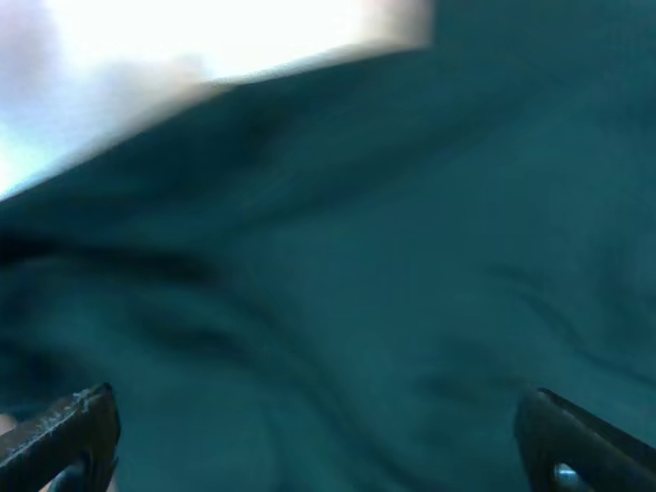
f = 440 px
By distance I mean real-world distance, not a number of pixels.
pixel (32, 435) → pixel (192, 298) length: 13.9 cm
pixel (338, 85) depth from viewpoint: 20.3 cm
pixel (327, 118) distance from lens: 20.3 cm
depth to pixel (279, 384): 21.0 cm
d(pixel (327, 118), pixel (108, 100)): 10.1 cm
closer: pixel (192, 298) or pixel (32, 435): Pixel (32, 435)
